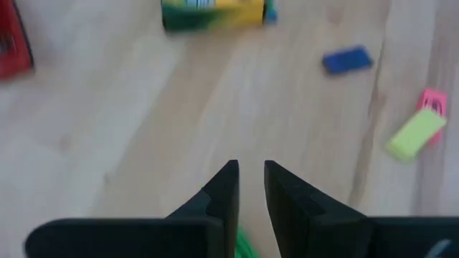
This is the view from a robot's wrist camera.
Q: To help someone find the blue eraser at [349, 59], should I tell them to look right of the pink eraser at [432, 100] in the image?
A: no
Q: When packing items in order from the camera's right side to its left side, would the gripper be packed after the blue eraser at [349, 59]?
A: yes
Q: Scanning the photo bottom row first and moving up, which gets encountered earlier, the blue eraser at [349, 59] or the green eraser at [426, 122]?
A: the green eraser
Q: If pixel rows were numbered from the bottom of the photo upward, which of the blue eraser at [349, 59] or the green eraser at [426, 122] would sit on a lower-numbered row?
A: the green eraser
